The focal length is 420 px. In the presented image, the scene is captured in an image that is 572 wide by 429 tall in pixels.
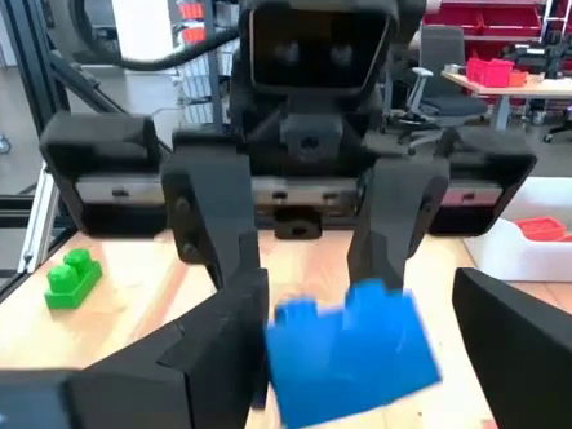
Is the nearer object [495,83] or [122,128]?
[122,128]

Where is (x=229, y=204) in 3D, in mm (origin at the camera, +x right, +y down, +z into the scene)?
(-18, -3, 137)

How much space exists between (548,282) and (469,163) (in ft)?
1.206

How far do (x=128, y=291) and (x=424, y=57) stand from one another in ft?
10.040

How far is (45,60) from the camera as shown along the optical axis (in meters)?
0.508

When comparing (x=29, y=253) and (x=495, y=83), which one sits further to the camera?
(x=495, y=83)

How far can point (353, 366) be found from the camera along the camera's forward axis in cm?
7.8

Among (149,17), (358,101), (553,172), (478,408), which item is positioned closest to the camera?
(358,101)

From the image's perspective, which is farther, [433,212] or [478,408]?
[478,408]

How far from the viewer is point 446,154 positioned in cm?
16.5

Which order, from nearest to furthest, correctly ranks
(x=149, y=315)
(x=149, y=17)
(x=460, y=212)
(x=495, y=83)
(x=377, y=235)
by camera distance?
(x=377, y=235) < (x=460, y=212) < (x=149, y=315) < (x=495, y=83) < (x=149, y=17)

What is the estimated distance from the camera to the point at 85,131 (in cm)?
15.0

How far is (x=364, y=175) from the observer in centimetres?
15.8

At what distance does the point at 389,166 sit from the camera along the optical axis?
14.6 cm

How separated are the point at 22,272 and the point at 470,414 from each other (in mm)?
495

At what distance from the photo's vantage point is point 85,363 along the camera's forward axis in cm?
37.4

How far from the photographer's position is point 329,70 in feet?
0.478

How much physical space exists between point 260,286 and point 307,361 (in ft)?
0.074

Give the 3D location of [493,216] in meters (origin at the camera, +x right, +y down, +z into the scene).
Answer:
(0.093, 0.001, 0.180)

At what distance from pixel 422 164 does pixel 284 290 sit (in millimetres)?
329

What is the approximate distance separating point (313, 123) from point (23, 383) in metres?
0.131

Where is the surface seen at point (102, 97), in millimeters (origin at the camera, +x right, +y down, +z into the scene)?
(-221, -142, 527)

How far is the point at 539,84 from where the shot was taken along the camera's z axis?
1.981 m
